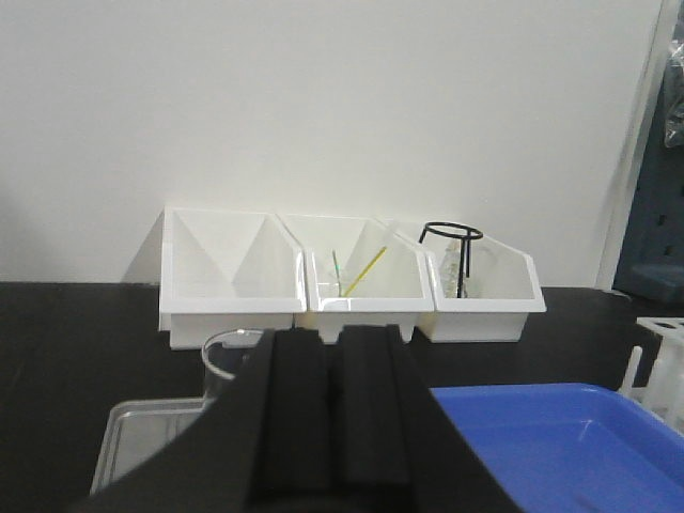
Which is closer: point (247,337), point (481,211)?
point (247,337)
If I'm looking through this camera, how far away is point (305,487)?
2.8 inches
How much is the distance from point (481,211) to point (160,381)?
23.2 inches
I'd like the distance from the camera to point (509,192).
35.0 inches
